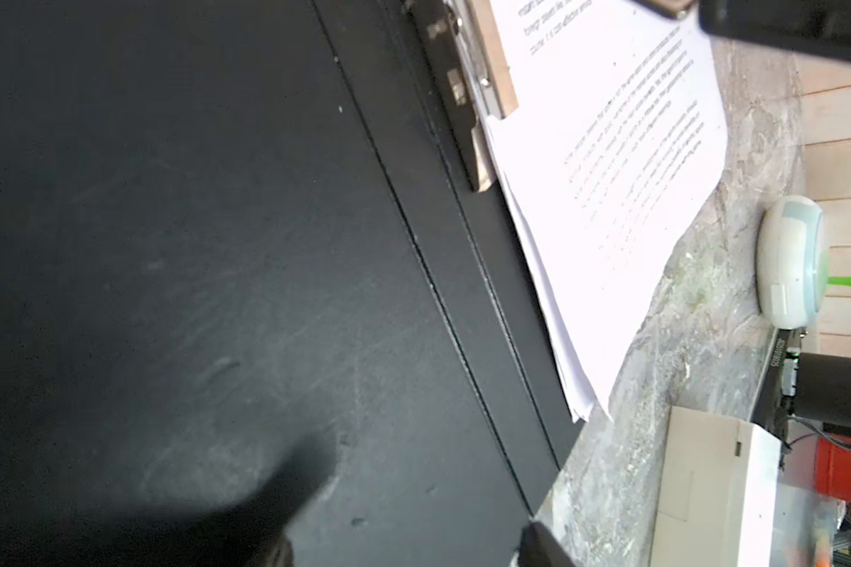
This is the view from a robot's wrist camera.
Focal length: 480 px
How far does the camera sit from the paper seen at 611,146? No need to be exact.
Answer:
approx. 20 cm
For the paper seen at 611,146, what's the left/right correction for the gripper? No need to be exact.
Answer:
9 cm right
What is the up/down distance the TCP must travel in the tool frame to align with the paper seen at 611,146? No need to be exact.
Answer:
5 cm up
